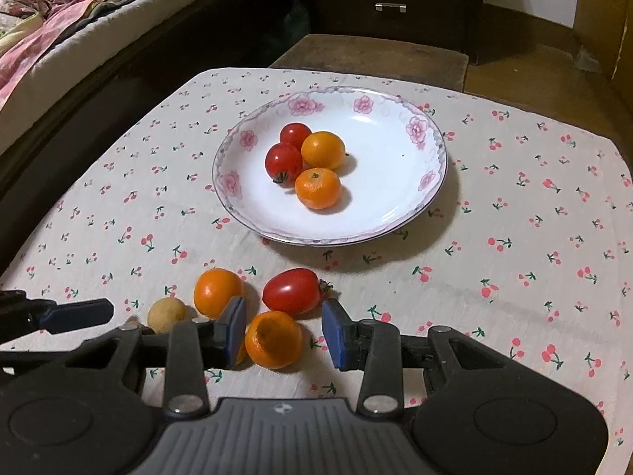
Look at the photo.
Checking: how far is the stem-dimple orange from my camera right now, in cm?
18.1
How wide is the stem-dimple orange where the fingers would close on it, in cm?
3.6
